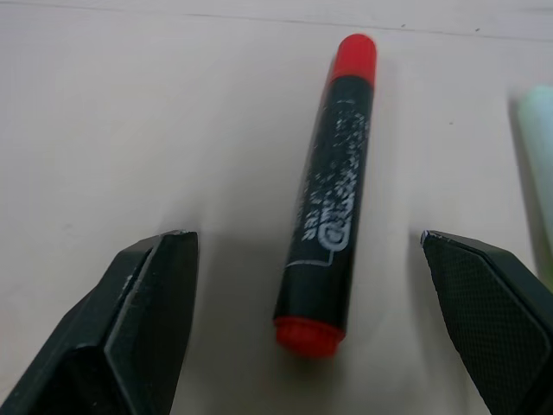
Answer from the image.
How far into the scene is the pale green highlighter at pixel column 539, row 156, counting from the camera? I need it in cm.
12.4 centimeters
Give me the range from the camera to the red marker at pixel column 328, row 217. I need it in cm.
9.2 centimeters
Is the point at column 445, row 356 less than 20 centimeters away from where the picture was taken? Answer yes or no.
Yes
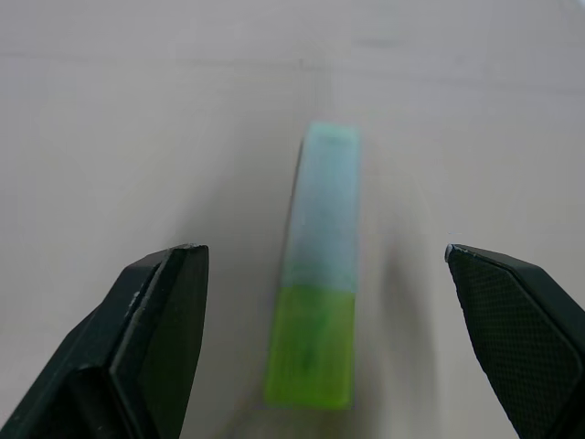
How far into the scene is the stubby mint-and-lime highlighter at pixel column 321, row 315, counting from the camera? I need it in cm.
11.7 centimeters
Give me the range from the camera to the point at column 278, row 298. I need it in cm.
12.0 centimeters
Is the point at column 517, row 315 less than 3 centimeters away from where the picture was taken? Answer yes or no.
No
